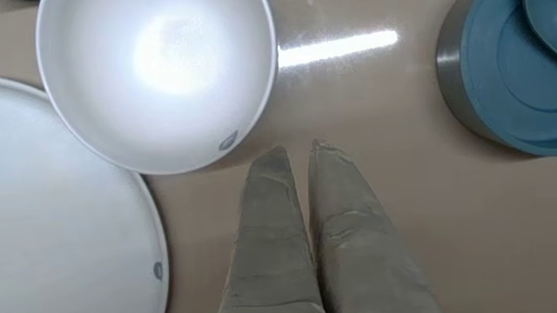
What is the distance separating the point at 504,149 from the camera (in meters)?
0.382

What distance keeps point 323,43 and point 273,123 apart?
60 mm

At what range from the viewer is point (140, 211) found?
363 mm

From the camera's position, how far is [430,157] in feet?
1.246

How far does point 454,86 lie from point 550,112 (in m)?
0.065

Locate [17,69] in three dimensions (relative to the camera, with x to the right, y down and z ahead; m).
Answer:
(-0.169, -0.056, 0.360)

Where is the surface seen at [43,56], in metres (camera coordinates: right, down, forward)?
(-0.116, -0.049, 0.277)

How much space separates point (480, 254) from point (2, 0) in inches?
14.09

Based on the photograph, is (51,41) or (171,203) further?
(171,203)

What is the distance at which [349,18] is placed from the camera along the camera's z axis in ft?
1.209

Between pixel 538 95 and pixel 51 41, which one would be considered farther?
pixel 538 95

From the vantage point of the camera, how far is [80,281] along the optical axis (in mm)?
369

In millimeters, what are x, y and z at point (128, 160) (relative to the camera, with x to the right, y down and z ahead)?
(-78, 2, 288)

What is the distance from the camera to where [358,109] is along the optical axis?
374 mm

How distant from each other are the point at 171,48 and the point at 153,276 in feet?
0.493

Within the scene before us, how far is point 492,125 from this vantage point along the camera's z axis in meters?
0.325

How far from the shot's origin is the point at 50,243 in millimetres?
367

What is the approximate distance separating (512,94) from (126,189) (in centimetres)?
24.9

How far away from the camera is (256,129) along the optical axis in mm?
370

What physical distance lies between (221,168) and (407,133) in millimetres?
126
